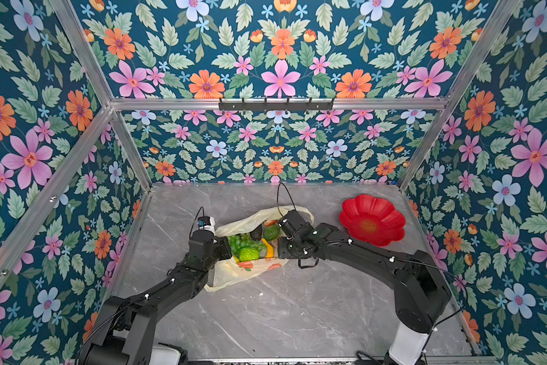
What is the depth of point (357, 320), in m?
0.856
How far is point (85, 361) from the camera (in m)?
0.430
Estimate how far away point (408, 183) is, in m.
1.232
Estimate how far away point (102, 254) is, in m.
0.952
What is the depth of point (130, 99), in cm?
94.9
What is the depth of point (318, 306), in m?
0.885
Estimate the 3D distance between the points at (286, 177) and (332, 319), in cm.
63.9
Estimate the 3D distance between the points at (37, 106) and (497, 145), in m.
1.256
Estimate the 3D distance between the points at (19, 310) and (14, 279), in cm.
7.7
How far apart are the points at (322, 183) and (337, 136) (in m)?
0.257
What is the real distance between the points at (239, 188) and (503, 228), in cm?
92.6
